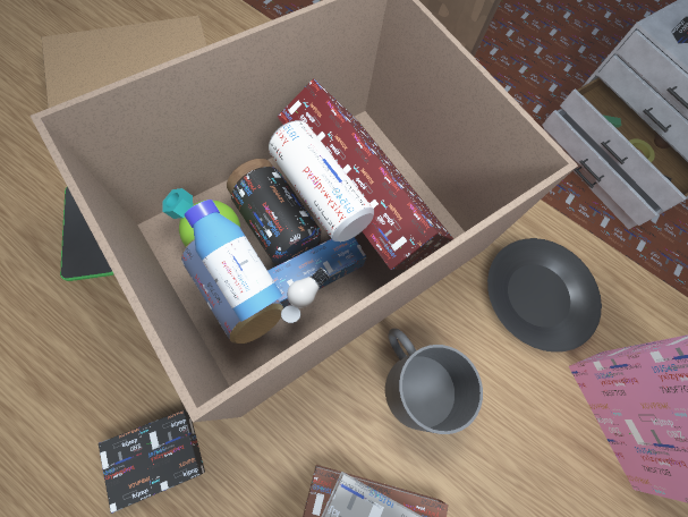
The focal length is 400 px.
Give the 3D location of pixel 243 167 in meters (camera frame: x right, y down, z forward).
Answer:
(-0.130, -0.118, 0.518)

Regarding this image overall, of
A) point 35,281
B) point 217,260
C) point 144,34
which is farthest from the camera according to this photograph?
point 144,34

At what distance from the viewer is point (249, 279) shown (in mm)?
370

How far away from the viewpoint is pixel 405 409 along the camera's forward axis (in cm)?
42.5

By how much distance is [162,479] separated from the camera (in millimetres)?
431

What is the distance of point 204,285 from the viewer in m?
0.436

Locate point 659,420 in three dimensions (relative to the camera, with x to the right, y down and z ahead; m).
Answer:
(0.334, 0.171, 0.425)

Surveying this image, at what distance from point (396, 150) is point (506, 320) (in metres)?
0.303

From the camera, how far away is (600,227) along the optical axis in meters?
1.623

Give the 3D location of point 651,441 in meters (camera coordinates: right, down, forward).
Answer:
(0.339, 0.202, 0.444)

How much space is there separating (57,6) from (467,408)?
2.925 feet

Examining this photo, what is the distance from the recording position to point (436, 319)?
547mm

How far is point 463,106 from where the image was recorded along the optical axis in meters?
0.464

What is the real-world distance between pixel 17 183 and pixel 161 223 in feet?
0.692

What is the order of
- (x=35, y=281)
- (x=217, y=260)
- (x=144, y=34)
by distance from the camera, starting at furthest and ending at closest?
1. (x=144, y=34)
2. (x=35, y=281)
3. (x=217, y=260)

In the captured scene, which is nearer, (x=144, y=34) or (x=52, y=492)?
(x=52, y=492)

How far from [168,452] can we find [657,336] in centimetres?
65.5

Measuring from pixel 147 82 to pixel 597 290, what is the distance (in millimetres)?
610

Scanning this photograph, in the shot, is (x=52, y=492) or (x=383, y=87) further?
(x=383, y=87)

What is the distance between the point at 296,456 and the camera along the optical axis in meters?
0.473

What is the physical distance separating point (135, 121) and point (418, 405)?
0.454 meters

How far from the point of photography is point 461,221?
58.7 centimetres
